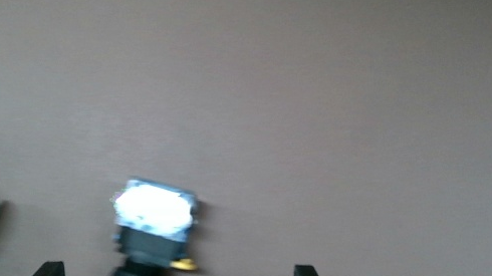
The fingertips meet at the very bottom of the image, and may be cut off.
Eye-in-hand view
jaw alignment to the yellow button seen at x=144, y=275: left: 2.0cm, down: 1.2cm
